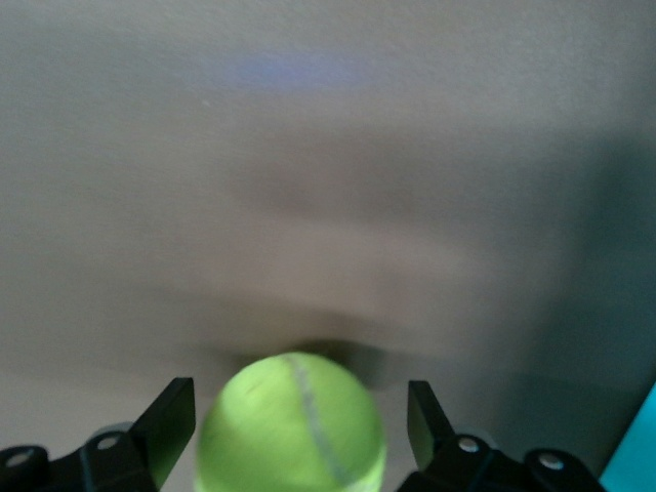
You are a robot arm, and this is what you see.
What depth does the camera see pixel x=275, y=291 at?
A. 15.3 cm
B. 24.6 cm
A

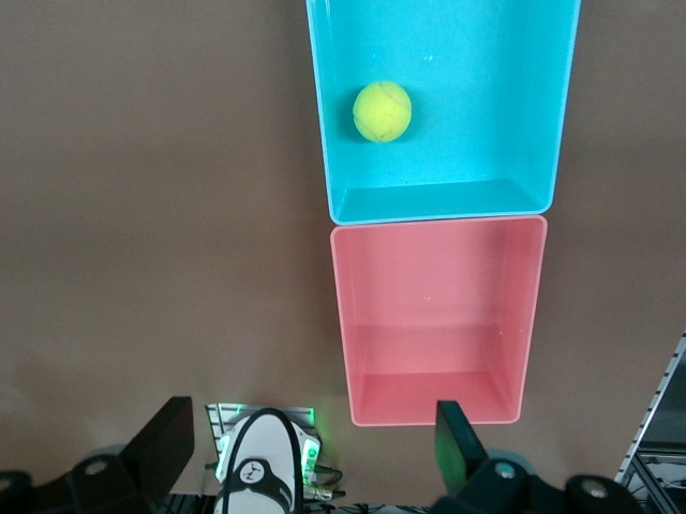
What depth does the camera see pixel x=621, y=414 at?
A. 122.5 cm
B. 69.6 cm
B

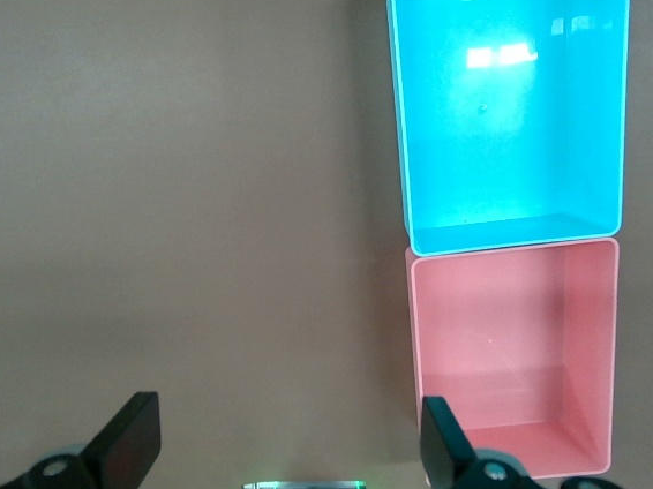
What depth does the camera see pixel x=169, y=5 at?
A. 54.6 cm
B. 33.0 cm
A

